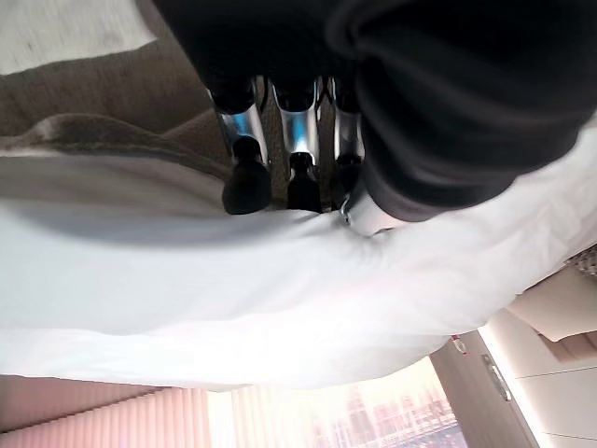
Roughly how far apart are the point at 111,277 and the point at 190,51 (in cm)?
11.2

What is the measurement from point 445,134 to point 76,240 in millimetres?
152

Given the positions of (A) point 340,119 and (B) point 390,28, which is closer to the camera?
(B) point 390,28

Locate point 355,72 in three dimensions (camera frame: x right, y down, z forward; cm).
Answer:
(1.5, -4.8, 8.4)

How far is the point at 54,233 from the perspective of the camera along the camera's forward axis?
0.13m

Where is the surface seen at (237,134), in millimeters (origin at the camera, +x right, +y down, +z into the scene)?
(-30, -46, 128)

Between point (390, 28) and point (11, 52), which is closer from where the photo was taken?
point (390, 28)

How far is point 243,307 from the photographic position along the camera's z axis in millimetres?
162

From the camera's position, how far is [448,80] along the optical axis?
63 mm

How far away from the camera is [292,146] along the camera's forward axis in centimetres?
14.2

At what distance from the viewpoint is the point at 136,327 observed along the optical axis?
160 millimetres

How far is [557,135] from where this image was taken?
70 mm

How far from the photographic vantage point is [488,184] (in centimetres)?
8.7

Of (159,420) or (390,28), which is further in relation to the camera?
(159,420)

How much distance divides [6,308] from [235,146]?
0.14 meters

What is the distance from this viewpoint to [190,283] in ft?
0.50

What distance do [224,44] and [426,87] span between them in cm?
5.9
